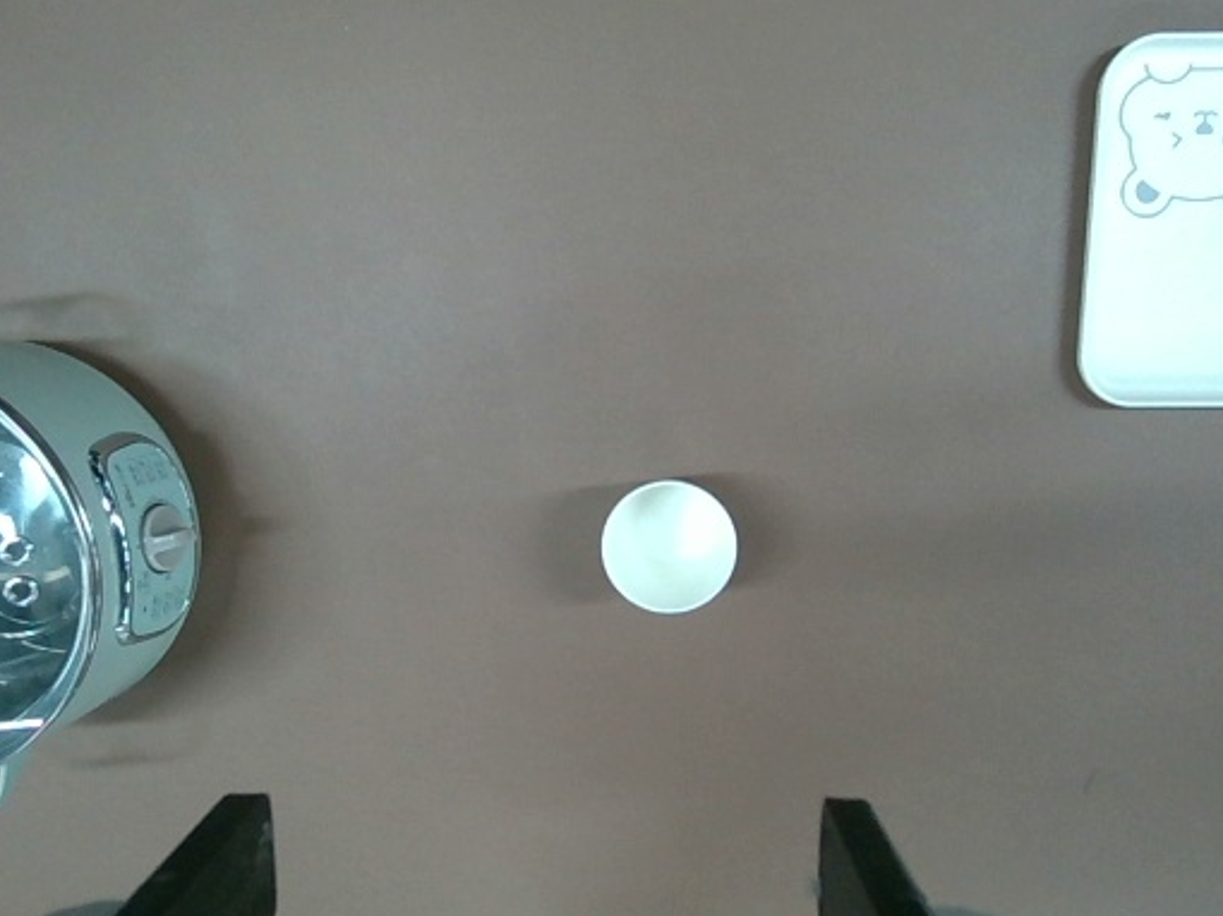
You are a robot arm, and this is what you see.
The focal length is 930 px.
Looking at the picture, what's the actual width of the white cup? Roughly is fine.
=> 83 millimeters.
How far away from the viewer does the white cup sit? Roughly is fine.
=> 605 millimeters.
